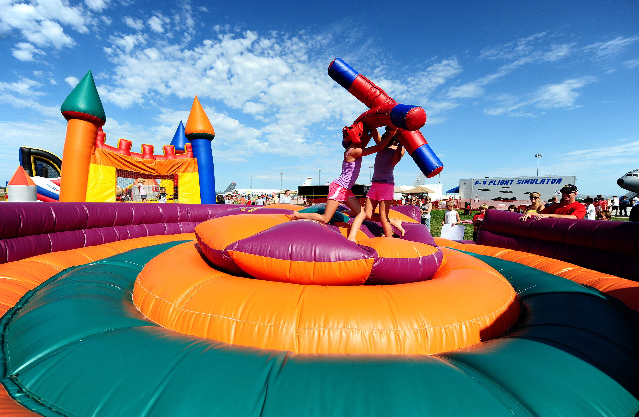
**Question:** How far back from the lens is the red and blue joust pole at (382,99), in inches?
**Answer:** About 148.8in.

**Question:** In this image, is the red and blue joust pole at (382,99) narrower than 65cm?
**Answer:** Yep.

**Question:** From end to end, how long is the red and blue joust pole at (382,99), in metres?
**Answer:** About 1.752m.

